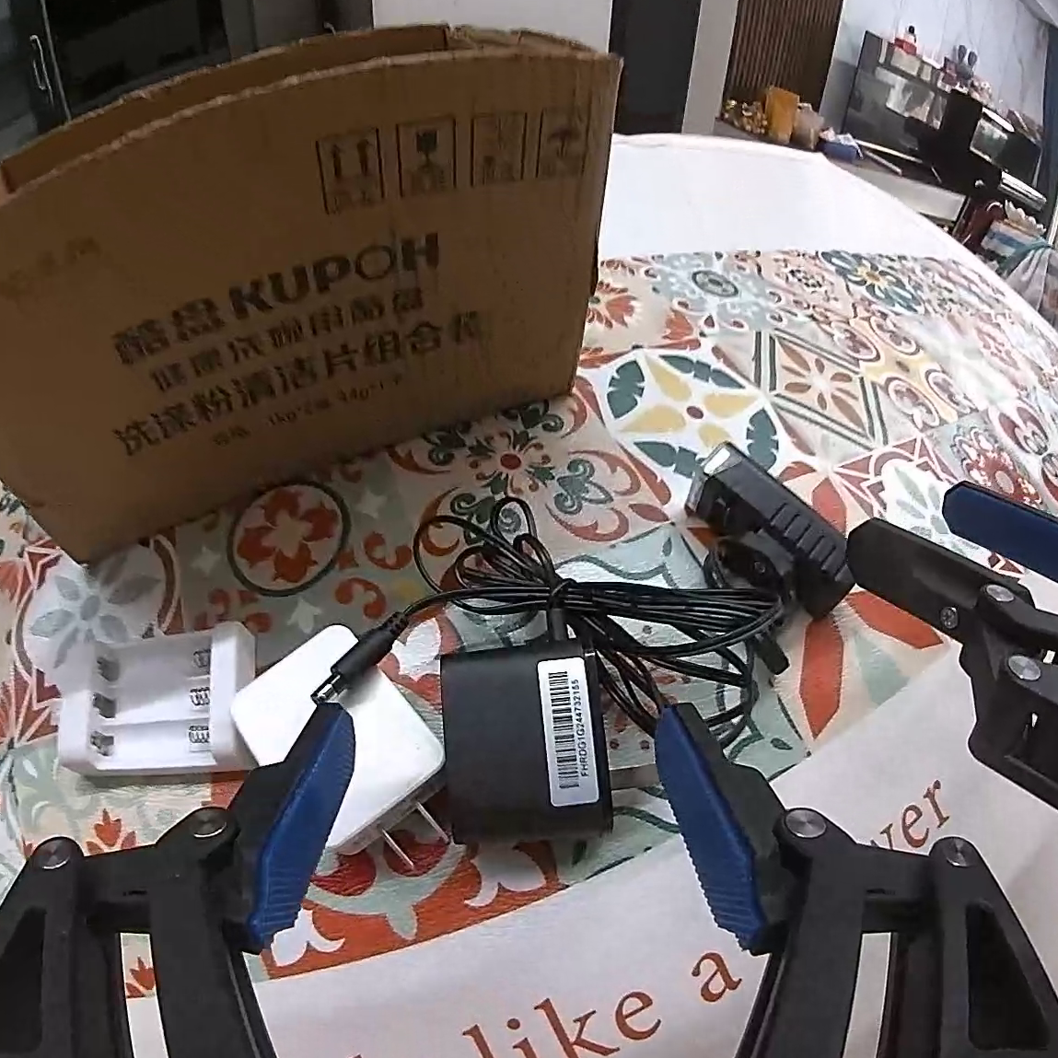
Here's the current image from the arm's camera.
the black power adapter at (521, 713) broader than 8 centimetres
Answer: no
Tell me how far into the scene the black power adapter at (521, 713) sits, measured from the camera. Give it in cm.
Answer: 13.7 centimetres
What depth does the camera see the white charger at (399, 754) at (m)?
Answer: 0.138 metres
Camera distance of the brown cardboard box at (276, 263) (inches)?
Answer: 5.2 inches
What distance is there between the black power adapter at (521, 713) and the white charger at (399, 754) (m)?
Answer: 0.033 metres
